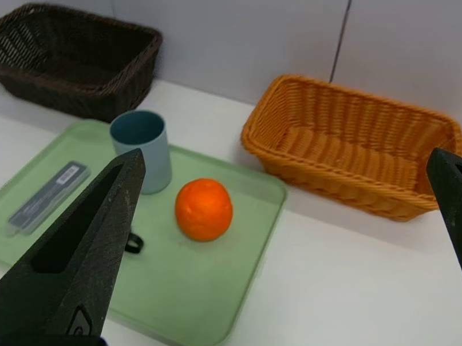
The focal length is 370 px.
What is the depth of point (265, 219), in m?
0.515
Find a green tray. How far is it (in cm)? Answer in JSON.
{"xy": [182, 286], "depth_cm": 44.5}
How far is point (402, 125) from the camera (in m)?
0.576
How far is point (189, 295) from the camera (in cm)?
43.8
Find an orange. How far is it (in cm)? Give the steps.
Position in the image: (202, 198)
Opposite edges: (196, 180), (211, 240)
Size in the image = sqrt((211 - 196)**2 + (240 - 180)**2) = 62 px
Physical size ~ 7.6 cm
Depth = focal length * physical size / size in the image = 370 * 7.6 / 62 = 45.4 cm
